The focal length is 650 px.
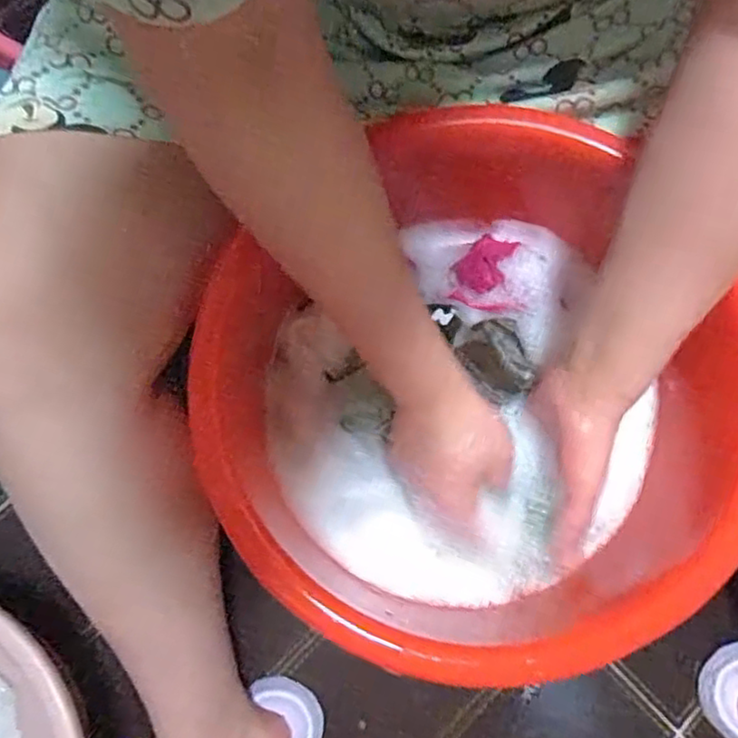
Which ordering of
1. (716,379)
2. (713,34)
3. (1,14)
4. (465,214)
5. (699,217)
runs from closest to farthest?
(713,34)
(699,217)
(716,379)
(465,214)
(1,14)

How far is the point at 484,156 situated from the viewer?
1.716 ft

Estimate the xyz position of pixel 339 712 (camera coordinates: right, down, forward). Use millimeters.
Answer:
(-28, 327, 625)

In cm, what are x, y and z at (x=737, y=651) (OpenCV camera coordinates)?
(35.1, 26.9, 62.0)

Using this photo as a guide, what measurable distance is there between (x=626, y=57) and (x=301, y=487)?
1.236 feet

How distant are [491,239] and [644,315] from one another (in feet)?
0.577

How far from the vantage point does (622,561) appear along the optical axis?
0.483 metres

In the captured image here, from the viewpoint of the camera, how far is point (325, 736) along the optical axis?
2.018 feet

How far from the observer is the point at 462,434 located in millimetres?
412

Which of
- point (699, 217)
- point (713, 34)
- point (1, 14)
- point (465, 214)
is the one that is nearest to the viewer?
point (713, 34)

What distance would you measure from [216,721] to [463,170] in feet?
1.602

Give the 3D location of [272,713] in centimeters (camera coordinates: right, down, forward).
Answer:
(-8.5, 30.5, 58.1)

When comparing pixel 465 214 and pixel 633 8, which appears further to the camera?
pixel 465 214

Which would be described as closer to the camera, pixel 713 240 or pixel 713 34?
pixel 713 34

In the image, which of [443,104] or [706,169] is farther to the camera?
[443,104]

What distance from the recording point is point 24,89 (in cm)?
35.5

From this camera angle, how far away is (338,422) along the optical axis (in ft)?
1.665

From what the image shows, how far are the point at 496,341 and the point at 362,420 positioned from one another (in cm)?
12.2

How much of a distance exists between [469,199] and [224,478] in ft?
1.017

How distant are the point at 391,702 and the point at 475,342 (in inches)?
14.56

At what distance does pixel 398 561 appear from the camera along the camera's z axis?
18.99 inches

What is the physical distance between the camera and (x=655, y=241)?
36.4 centimetres

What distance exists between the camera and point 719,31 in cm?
30.5
